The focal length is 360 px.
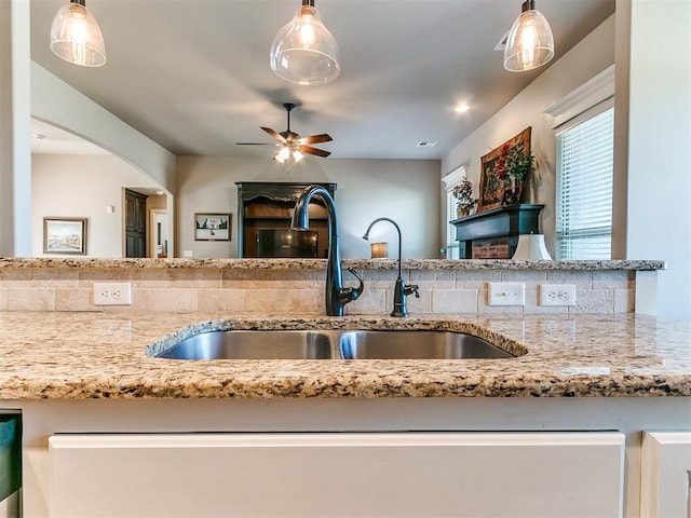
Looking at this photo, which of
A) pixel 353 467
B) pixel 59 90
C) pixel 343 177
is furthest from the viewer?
pixel 343 177

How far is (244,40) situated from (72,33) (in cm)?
152

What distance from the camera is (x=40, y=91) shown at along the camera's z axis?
9.40 ft

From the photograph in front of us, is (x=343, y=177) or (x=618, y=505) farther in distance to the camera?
(x=343, y=177)

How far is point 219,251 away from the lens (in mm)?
5543

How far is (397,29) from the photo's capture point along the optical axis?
94.1 inches

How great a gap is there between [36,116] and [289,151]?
203cm

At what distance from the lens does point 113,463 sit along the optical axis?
518mm

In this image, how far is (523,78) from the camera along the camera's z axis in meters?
2.99

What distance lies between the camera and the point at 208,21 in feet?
7.61

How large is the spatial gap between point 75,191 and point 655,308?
21.1 feet

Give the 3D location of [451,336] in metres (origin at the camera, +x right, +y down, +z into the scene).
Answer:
(0.31, 0.23, 1.06)

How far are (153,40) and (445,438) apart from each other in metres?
3.08

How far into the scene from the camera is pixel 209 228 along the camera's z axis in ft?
17.7

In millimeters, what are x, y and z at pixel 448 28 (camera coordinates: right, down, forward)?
(679, -1518, 2371)

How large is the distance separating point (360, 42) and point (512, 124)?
5.59 feet

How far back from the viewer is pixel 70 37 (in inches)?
48.4

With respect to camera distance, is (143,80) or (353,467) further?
(143,80)

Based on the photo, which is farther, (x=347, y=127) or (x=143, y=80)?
(x=347, y=127)

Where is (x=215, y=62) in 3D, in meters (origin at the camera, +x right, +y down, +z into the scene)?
(-1.01, -1.54, 2.80)

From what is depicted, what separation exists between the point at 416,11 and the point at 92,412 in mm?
2558

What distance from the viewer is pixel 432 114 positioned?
3826 millimetres

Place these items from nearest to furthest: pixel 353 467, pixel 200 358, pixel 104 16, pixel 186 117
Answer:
pixel 353 467 < pixel 200 358 < pixel 104 16 < pixel 186 117
